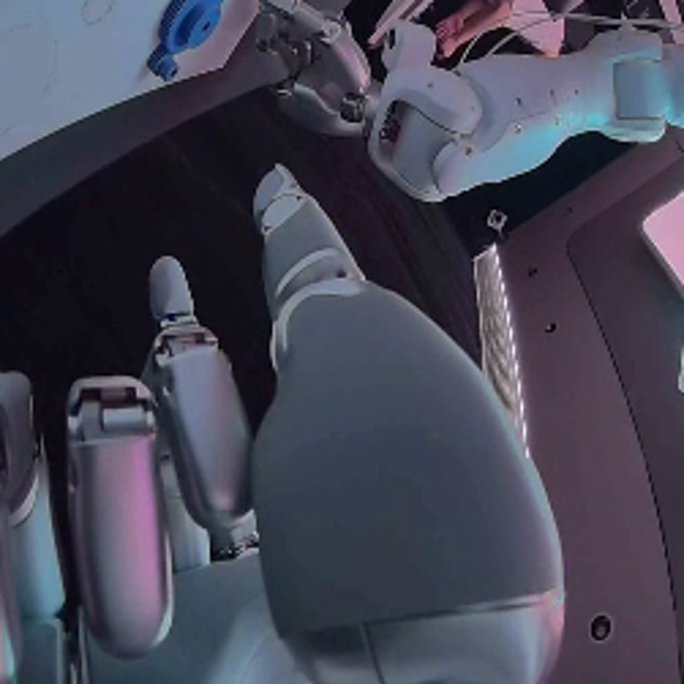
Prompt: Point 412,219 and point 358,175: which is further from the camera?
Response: point 412,219

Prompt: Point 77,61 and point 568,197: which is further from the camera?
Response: point 568,197

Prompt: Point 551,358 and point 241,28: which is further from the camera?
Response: point 551,358

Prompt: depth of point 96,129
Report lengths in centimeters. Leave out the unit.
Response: 25

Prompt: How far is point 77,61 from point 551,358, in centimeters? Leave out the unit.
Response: 197

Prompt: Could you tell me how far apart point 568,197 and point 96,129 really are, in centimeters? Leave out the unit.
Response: 297

